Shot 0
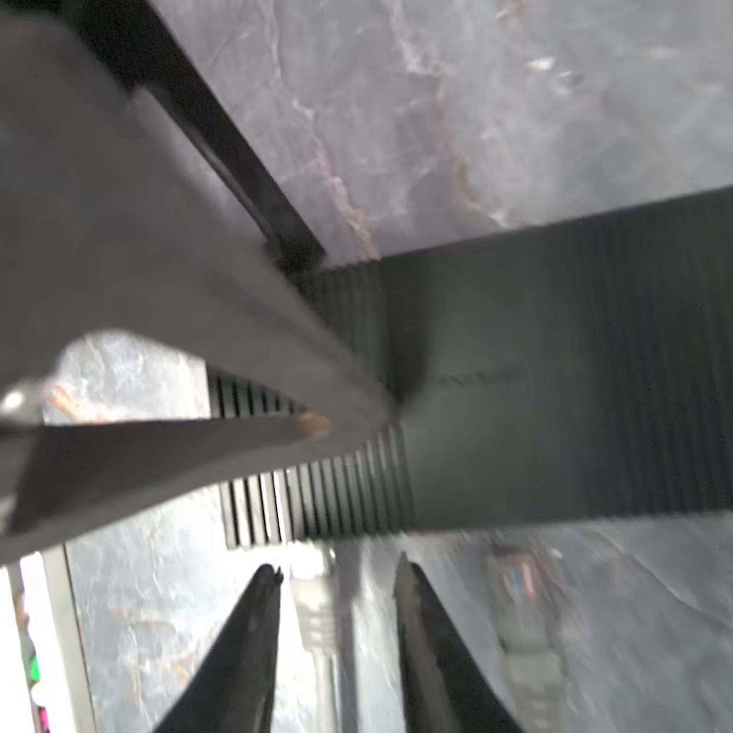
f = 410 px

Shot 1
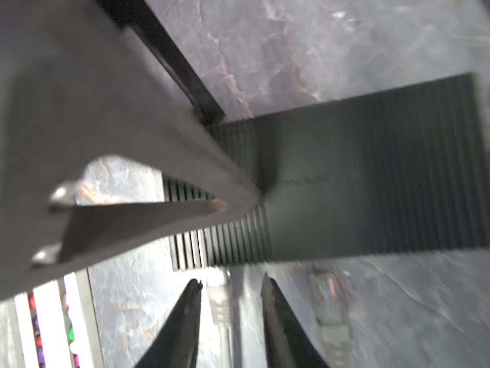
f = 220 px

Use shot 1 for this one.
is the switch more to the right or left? Right
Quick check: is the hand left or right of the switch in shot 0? Left
